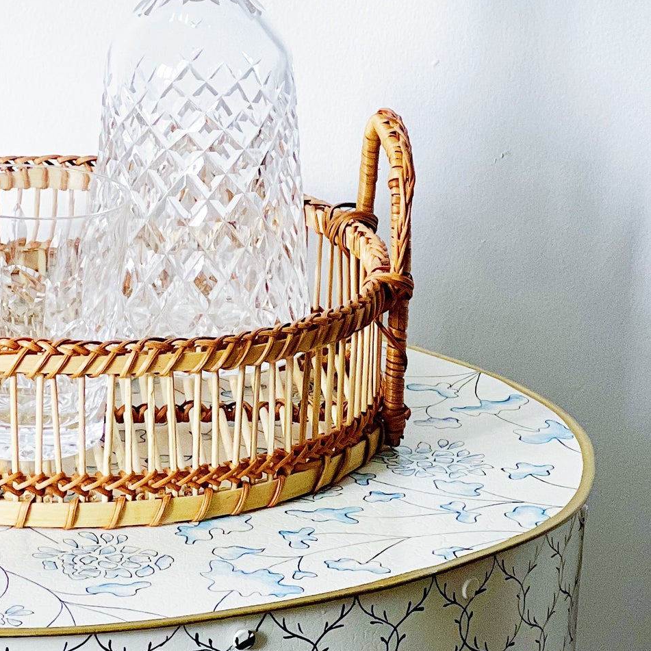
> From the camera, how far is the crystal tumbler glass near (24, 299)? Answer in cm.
Approx. 111.4 centimeters.
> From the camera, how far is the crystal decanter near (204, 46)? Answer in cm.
Approx. 108.3 centimeters.
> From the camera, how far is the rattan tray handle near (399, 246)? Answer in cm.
Approx. 105.2 centimeters.
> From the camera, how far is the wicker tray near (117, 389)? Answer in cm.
Approx. 98.7 centimeters.
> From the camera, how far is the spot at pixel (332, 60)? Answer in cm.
Approx. 133.7 centimeters.
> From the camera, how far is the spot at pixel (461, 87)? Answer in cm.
Approx. 133.5 centimeters.
